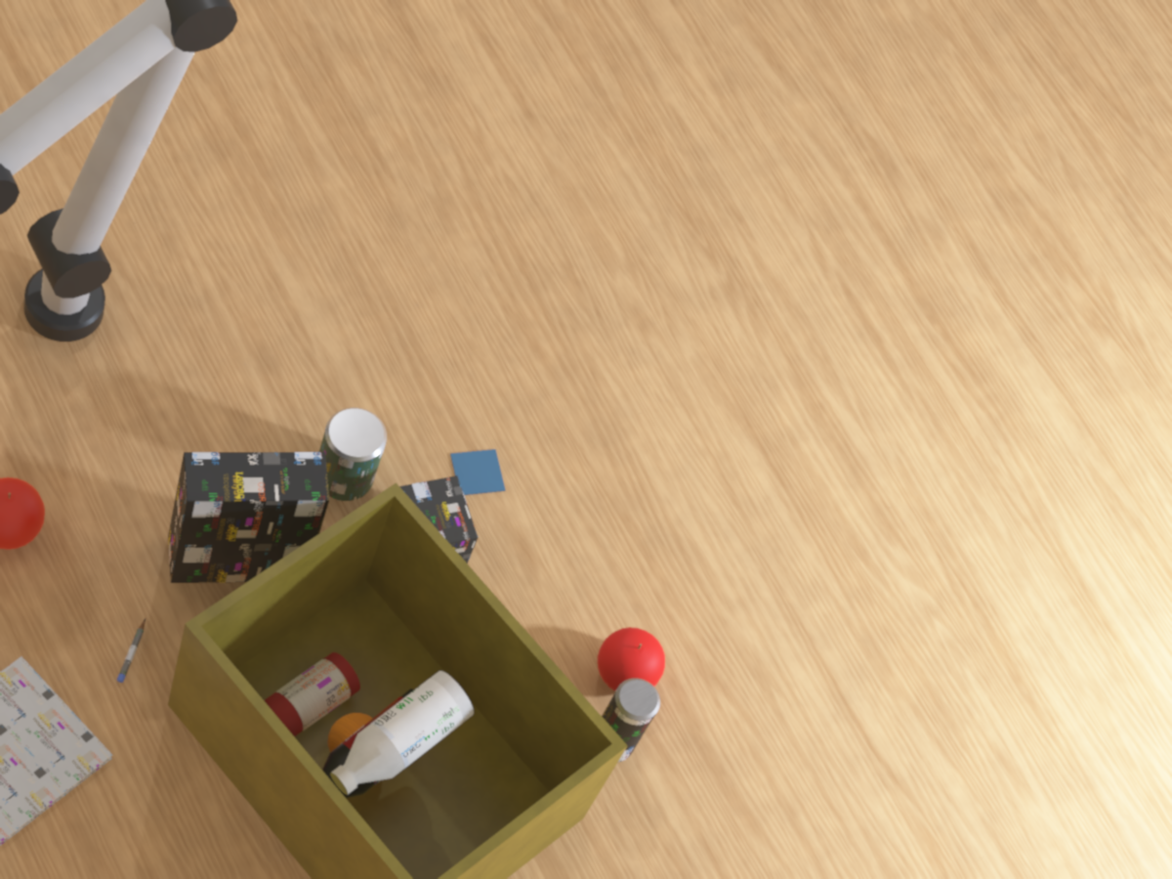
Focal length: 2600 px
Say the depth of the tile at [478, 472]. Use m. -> Around 3.24 m
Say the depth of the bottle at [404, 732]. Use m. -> Around 2.84 m
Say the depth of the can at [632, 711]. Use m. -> Around 2.97 m
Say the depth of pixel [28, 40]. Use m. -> Around 3.41 m
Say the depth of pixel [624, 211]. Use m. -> Around 3.48 m
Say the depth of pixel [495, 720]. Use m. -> Around 3.05 m
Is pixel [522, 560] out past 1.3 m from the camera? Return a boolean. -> True
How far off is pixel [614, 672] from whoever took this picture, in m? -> Around 3.08 m
